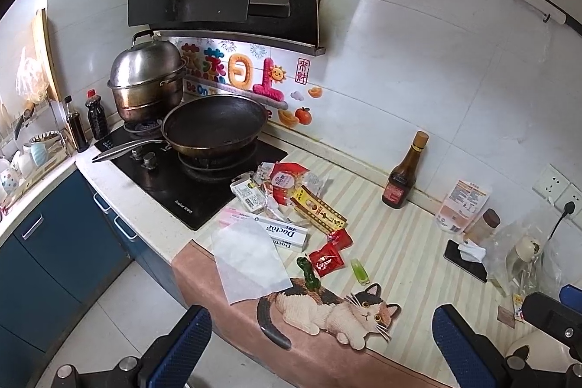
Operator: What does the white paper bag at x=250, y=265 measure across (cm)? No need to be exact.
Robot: 14 centimetres
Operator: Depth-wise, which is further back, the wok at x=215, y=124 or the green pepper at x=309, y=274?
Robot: The wok
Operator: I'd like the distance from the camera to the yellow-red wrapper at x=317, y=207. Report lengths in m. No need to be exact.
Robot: 0.65 metres
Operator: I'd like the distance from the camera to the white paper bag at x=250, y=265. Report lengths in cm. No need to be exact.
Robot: 57 centimetres
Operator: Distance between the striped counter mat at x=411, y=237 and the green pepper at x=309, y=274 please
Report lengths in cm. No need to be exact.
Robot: 31 centimetres
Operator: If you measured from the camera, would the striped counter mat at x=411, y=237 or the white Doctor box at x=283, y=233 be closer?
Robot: The white Doctor box
